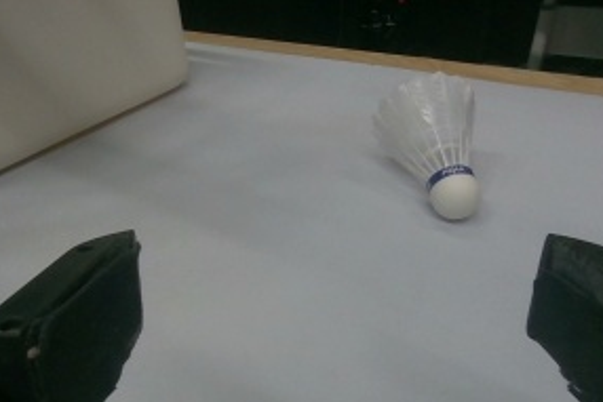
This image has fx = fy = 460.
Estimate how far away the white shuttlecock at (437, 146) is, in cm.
25.8
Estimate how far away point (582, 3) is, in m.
1.407
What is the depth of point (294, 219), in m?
0.262
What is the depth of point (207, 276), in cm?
23.0
